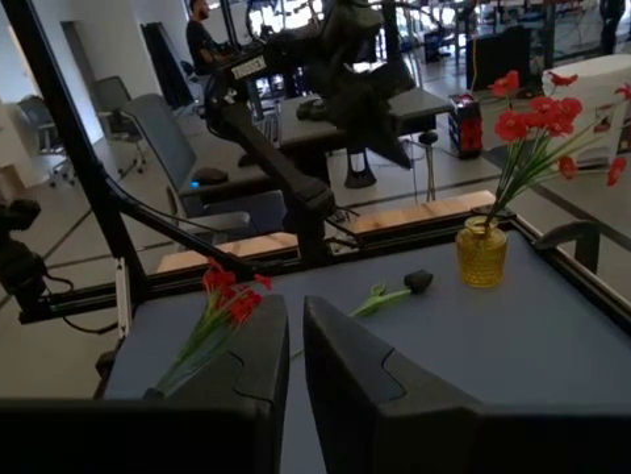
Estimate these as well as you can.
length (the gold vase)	4 in
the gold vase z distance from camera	25 in
